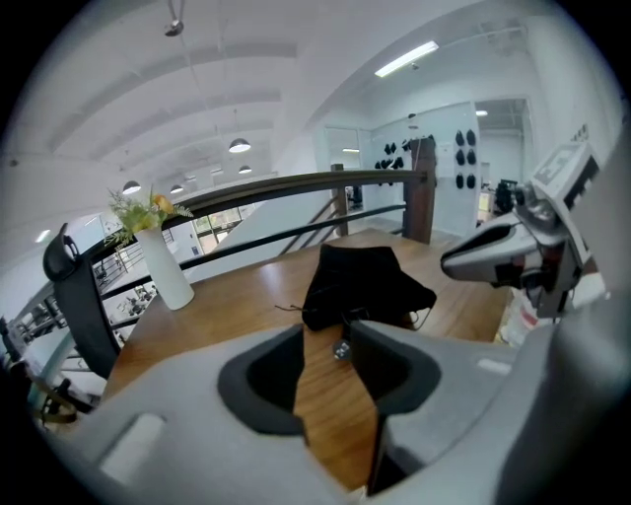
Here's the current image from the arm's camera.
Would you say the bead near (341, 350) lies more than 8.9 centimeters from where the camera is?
yes
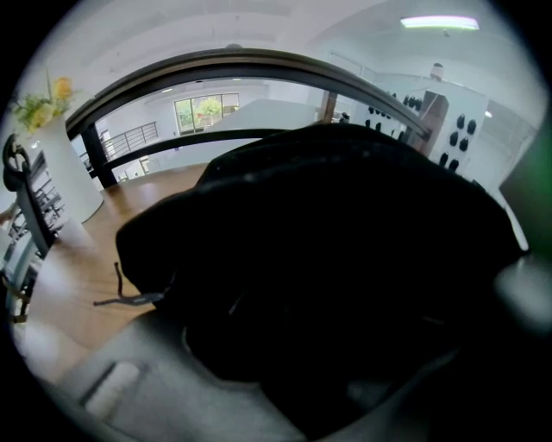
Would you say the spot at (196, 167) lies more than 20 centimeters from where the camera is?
yes
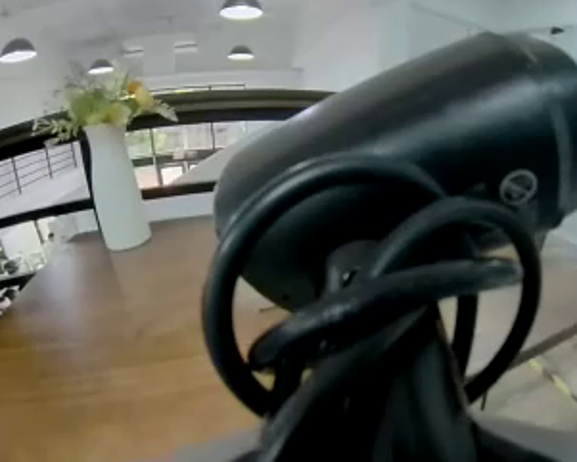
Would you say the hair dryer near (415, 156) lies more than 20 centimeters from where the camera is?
no
